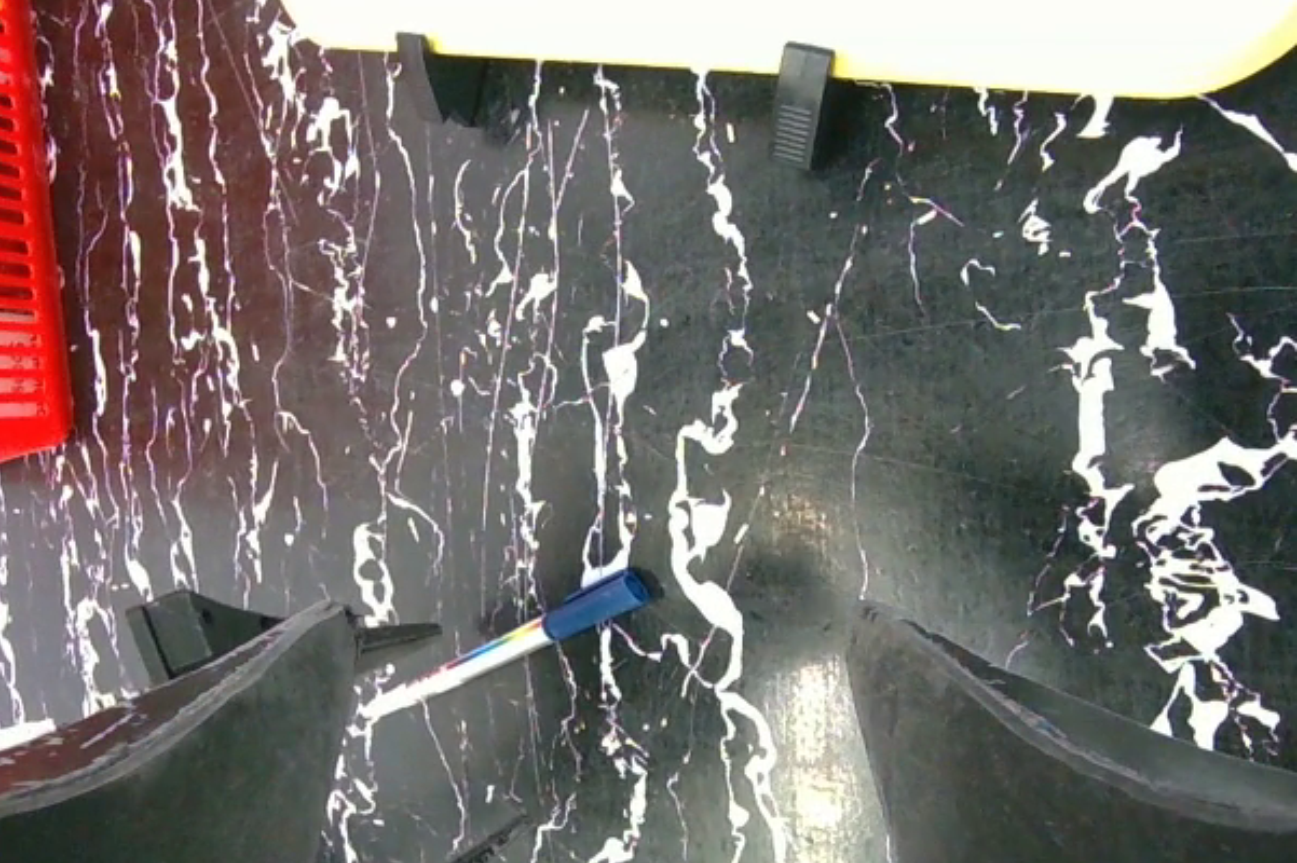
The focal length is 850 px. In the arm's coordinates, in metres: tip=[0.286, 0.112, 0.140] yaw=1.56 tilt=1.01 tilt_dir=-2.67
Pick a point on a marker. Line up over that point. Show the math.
Marker: at (622, 592)
Spot straight below the gripper: (862, 571)
Gap right in the image ~ -0.079 m
Gap up in the image ~ -0.010 m
Image right, in the arm's axes = (cos(yaw), sin(yaw)) = (cos(1.56), sin(1.56)) = (0.011, 1.000)
Image up, in the arm's axes = (-sin(yaw), cos(yaw)) = (-1.000, 0.011)
Move = gap right * image right + gap up * image up = -0.079 * (0.011, 1.000) + (-0.010) * (-1.000, 0.011) = (0.009, -0.079) m
Goal = tip + move = (0.286, 0.112) + (0.009, -0.079) = (0.295, 0.033) m
Length of the move = sqrt(0.009**2 + (-0.079)**2) = 0.080 m
Lined up before moving (within 0.02 m)? 0.080 >= 0.02, so no
